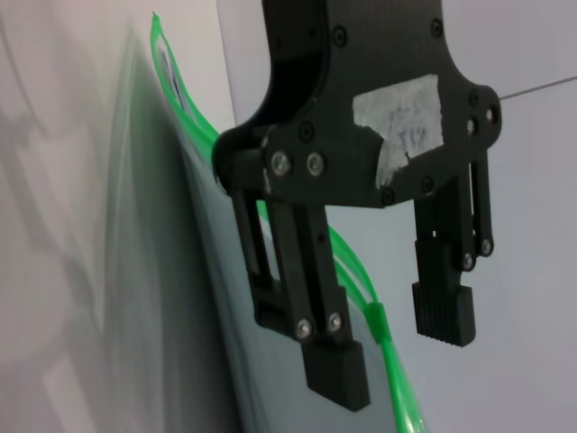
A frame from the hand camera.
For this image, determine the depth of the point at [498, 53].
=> 48.7 cm
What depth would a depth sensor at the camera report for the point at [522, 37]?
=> 48.1 cm
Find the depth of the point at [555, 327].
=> 42.7 cm
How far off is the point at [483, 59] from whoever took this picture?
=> 49.0 cm
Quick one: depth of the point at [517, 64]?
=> 48.1 cm
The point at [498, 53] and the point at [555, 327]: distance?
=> 23.8 cm
